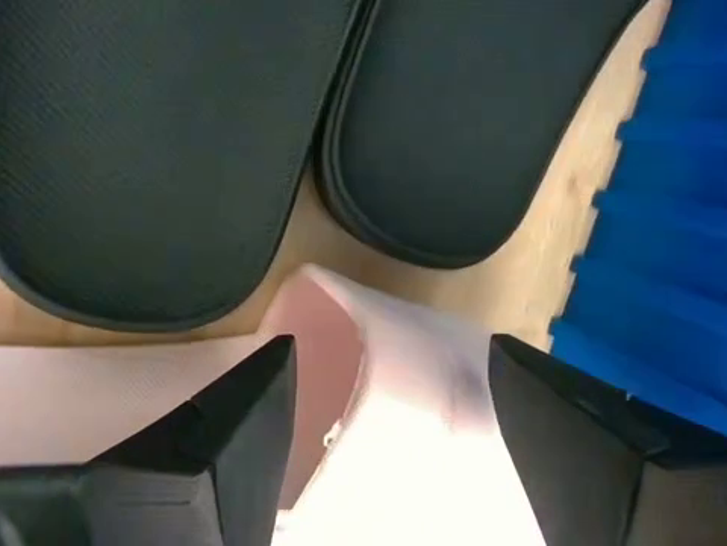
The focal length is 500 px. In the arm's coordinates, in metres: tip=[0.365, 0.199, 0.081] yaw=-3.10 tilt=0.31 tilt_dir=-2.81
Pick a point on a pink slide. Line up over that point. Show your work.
Pink slide: at (391, 364)
Where the gripper would land: (405, 354)
Gap right in the picture ≈ -0.004 m
Gap up in the picture ≈ -0.001 m
Picture right, in the arm's axes = (cos(yaw), sin(yaw)) = (cos(-3.10), sin(-3.10)) = (-0.999, -0.042)
Picture up, in the arm's axes = (-sin(yaw), cos(yaw)) = (0.042, -0.999)
Move = gap right × picture right + gap up × picture up = -0.004 × (-0.999, -0.042) + (-0.001) × (0.042, -0.999) = (0.004, 0.001) m
Target = tip + move = (0.365, 0.199) + (0.004, 0.001) = (0.369, 0.200) m
Length of the move = √(0.004² + 0.001²) = 0.004 m
Lined up already (within 0.02 m)? 0.004 < 0.02, so yes
